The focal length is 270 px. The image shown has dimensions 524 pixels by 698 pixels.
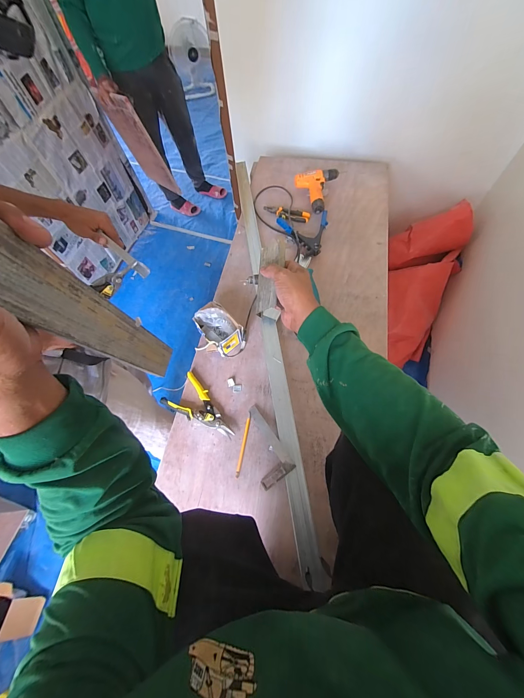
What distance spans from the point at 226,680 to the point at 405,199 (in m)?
1.872

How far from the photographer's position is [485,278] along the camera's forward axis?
1.151m

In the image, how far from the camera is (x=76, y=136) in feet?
4.589

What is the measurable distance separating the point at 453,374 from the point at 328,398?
1.180 meters

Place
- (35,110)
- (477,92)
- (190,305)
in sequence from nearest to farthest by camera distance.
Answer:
1. (477,92)
2. (35,110)
3. (190,305)

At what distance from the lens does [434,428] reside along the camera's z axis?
0.950ft

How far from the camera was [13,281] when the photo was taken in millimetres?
174

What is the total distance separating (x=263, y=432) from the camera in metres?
0.765

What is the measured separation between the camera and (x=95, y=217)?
64.2 cm

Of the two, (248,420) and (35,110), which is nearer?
(248,420)

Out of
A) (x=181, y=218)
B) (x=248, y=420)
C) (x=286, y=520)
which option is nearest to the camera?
(x=286, y=520)

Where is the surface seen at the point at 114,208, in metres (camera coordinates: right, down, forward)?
(-0.961, -0.912, 1.762)

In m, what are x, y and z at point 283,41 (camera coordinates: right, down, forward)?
(0.086, -1.258, 1.113)

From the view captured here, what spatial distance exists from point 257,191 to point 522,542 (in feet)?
4.286

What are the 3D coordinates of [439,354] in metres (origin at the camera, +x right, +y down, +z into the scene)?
(0.911, 0.032, 1.393)

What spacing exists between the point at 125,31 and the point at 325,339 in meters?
1.828

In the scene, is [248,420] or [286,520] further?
[248,420]

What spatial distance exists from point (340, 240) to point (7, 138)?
1.435 metres

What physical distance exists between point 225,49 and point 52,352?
1400 millimetres

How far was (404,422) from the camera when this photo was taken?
0.305 m

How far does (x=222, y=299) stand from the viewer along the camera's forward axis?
960mm

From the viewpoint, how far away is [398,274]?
136.1 cm
